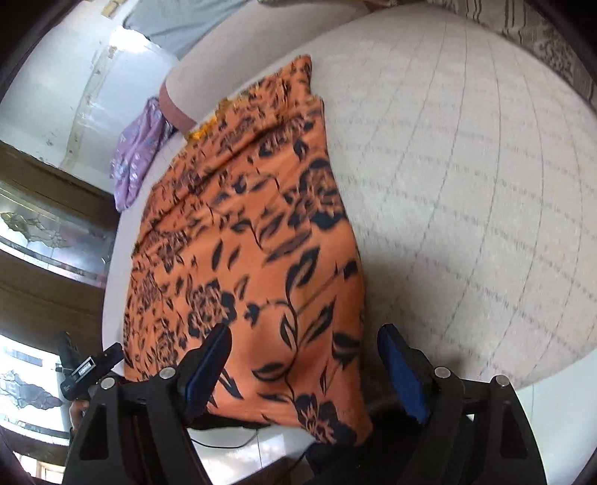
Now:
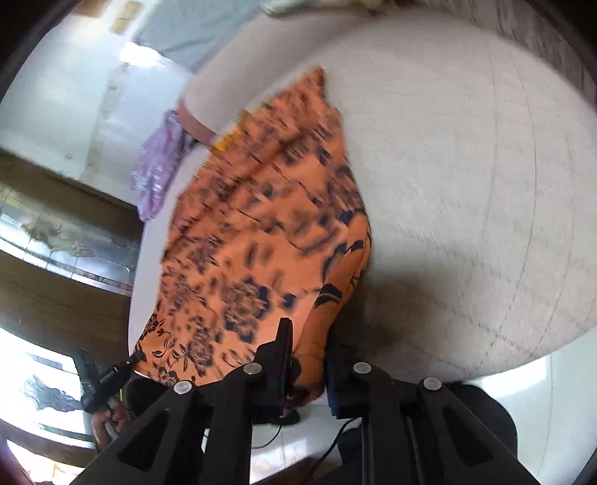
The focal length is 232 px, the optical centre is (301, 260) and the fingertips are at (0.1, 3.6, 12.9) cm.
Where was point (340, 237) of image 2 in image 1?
[310, 241]
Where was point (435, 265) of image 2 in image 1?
[422, 280]
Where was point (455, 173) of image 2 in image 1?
[449, 173]
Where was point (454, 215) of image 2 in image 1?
[446, 220]
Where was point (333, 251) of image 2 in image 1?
[300, 257]
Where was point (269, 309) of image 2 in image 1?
[232, 318]
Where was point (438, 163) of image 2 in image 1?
[430, 161]
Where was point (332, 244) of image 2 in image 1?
[300, 249]
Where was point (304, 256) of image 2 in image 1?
[270, 261]
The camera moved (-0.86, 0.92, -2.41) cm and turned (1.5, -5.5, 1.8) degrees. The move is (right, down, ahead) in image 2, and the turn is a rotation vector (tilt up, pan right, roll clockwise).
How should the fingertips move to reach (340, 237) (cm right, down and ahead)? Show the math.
Same point in image 1: (310, 241)
Lens distortion: small
Corrected for the turn = (310, 241) rotated by (-1.5, 5.5, -1.8) degrees = (332, 246)
Parallax in y = 246 - 237 = 9 px, too small to triangulate
Depth ≈ 18.7 cm
Right of the camera = (x - centre x) · depth / focal length = (340 - 301) · 18.7 / 232 = 3.1 cm
Down from the camera = (y - centre y) · depth / focal length = (237 - 260) · 18.7 / 232 = -1.9 cm
Offset = (right, down, depth) - fingertips = (3.1, -1.9, 18.7) - (0.1, 3.6, 12.9) = (3.0, -5.5, 5.8) cm
If I closed now, would that point be between the fingertips? no
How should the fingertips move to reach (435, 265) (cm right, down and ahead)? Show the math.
Same point in image 1: (422, 280)
Lens distortion: too large to triangulate
Depth ≈ 13.7 cm
Right of the camera ≈ 9.0 cm
Down from the camera ≈ 0.3 cm
Offset = (right, down, depth) - fingertips = (9.0, 0.3, 13.7) - (0.1, 3.6, 12.9) = (8.9, -3.3, 0.8) cm
If I closed now, would that point be between the fingertips? no
